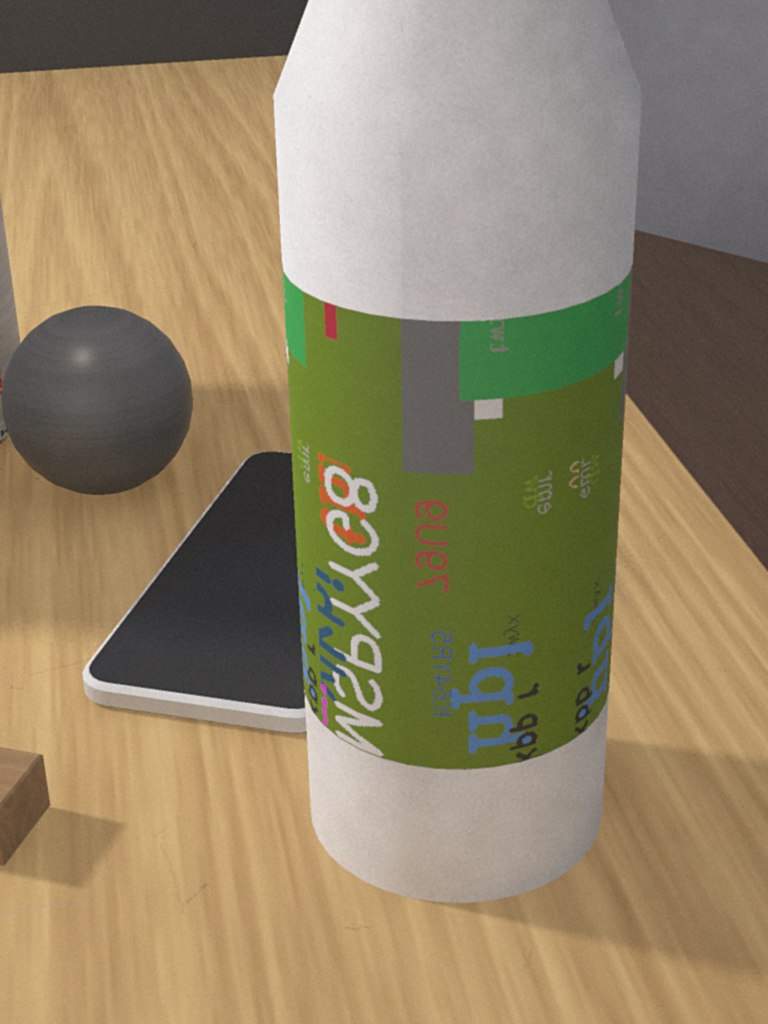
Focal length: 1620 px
the ball at (x=97, y=400) camera depth - 54.1cm
the surface at (x=568, y=70) range from camera - 30.8cm
lens-to-surface at (x=470, y=806) distance - 37.7cm
depth reading for the surface at (x=507, y=80) - 30.3cm
